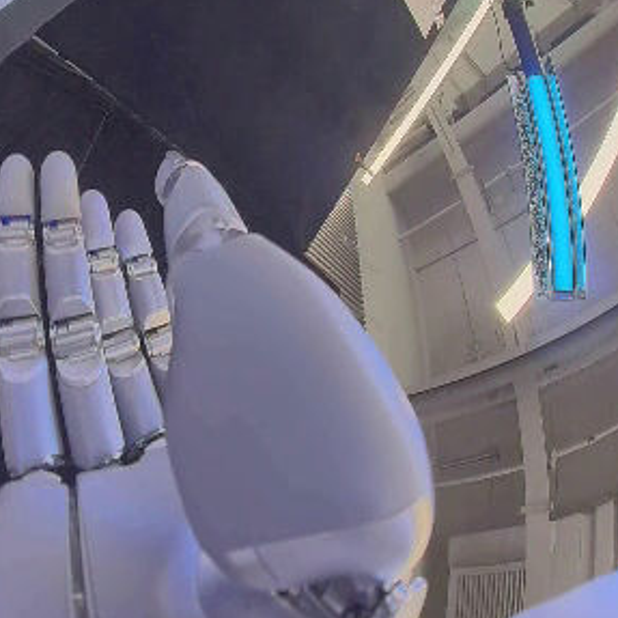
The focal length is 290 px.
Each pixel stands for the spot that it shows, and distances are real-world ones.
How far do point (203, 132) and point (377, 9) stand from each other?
759mm

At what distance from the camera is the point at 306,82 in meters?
0.901

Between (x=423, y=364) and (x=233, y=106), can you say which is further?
(x=423, y=364)

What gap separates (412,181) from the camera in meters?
2.924

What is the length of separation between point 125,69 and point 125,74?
0.011 m

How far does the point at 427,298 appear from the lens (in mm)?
2714

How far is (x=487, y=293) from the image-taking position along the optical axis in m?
2.345

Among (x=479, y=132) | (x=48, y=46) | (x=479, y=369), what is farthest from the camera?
(x=479, y=132)

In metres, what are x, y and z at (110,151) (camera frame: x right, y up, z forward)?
(-0.551, 0.358, 0.636)

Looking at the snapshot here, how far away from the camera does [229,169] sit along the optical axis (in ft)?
3.085

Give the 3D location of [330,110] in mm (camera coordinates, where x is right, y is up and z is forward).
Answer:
(106, 582, 991)

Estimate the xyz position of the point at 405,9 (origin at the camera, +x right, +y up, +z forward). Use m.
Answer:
(0.447, 0.895, 0.886)

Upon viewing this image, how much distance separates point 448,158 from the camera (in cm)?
228.9

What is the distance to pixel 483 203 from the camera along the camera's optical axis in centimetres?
202.9

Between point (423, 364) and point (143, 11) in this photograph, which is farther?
point (423, 364)

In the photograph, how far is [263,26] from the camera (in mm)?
745

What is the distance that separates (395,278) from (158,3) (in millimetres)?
2268

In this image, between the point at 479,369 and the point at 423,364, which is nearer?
the point at 479,369

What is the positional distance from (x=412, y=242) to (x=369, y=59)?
2.112 m

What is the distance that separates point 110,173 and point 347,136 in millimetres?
872

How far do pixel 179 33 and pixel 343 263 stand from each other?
134.2 cm

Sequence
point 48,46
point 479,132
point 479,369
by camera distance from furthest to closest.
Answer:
point 479,132 > point 479,369 > point 48,46

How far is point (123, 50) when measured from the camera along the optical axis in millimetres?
595
